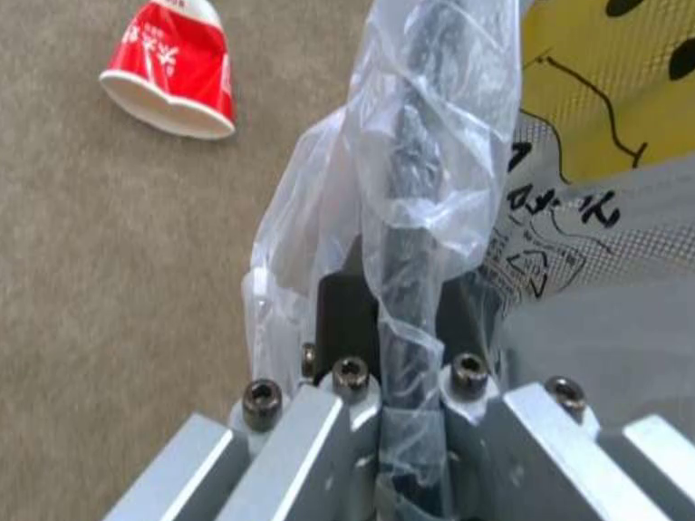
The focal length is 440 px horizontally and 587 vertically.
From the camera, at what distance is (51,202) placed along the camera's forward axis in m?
0.46

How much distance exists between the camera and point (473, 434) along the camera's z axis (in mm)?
95

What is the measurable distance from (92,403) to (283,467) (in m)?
0.39

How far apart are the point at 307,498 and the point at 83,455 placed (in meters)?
0.38

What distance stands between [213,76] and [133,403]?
286mm

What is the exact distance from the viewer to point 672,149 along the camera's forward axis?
19.0 cm

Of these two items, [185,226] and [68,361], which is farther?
[185,226]

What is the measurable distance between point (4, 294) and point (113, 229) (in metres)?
0.11

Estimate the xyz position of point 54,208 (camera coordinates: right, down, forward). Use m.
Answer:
(-0.308, -0.041, 0.456)

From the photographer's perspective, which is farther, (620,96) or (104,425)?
(104,425)

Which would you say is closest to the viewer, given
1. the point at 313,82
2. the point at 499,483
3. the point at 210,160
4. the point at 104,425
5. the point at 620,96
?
the point at 499,483

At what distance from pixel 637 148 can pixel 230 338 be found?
364mm

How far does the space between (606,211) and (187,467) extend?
0.22 meters

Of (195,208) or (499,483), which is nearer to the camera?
(499,483)

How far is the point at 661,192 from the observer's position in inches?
8.01

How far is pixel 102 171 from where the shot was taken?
0.49m

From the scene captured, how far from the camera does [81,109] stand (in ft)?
1.67

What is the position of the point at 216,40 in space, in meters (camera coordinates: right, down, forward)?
(-0.155, -0.195, 0.520)

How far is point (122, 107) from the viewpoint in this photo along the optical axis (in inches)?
20.39

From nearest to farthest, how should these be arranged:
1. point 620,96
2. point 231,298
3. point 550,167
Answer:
point 620,96 < point 550,167 < point 231,298

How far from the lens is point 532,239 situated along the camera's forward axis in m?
0.26

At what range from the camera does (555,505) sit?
7.5cm

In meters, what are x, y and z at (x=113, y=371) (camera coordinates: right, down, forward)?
(-0.220, 0.078, 0.407)
